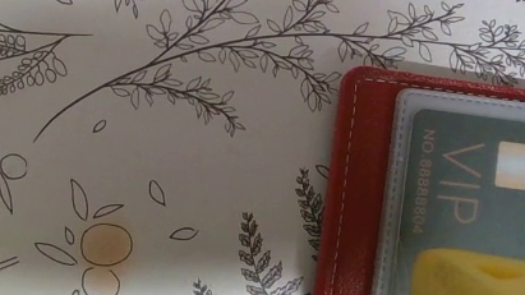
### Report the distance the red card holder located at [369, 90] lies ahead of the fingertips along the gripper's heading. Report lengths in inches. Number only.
1.5

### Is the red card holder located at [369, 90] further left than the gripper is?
No

